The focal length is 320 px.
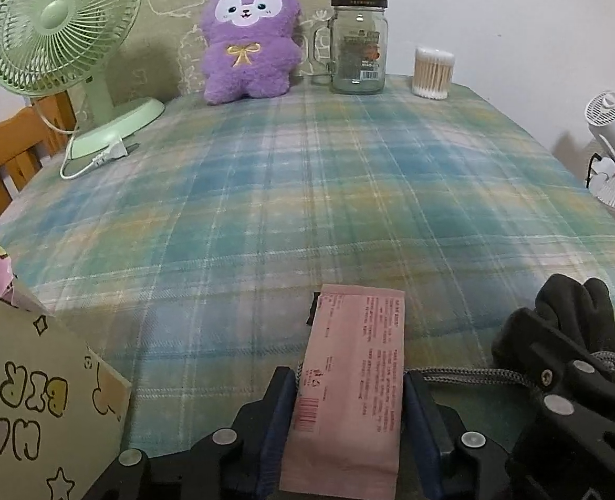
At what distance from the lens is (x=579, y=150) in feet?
1.74

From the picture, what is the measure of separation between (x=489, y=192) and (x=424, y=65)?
0.26 metres

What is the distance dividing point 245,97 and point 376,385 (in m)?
0.42

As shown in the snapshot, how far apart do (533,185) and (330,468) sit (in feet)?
0.86

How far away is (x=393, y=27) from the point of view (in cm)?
41.6

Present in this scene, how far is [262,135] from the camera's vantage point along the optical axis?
298 mm

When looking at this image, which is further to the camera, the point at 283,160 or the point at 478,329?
the point at 283,160

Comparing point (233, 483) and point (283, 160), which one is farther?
point (283, 160)

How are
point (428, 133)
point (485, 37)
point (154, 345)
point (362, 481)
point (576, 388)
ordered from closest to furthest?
point (576, 388), point (362, 481), point (154, 345), point (428, 133), point (485, 37)

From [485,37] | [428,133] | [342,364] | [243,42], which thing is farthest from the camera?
[485,37]

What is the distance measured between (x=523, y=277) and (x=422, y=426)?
0.12 m

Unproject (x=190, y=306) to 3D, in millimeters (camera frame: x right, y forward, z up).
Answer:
(-59, 154, -27)

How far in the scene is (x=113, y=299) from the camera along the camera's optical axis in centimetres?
16.2

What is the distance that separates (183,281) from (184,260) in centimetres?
1.6

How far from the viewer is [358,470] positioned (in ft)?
0.27

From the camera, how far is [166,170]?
0.27 metres

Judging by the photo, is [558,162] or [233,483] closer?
[233,483]

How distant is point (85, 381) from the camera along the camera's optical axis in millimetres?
89

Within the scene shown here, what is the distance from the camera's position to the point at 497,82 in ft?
1.52

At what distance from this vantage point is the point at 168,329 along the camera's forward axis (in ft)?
0.47

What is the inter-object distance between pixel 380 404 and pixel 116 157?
36.9 centimetres

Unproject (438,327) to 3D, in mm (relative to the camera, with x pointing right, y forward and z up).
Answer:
(59, 134, -34)

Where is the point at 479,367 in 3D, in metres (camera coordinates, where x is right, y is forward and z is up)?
(0.073, 0.117, -0.049)
